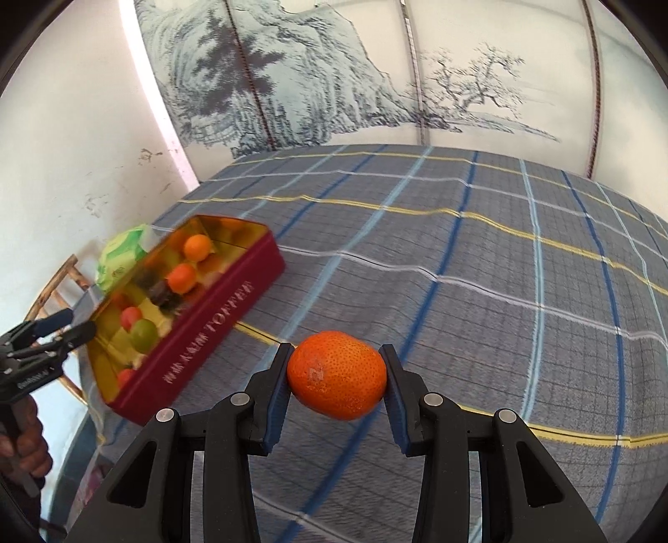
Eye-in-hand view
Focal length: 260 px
Q1. Please tell me the depth of the orange tangerine seen at (337, 375) as seen from the camera.
A1. around 8.7 cm

Q2. How far apart are the orange tangerine seen at (337, 375) and pixel (222, 192) in real space, point to point?
A2. around 55.5 cm

Q3. Does pixel (536, 233) or the tin seen at (209, 334) sit farther from the camera?
A3. pixel (536, 233)

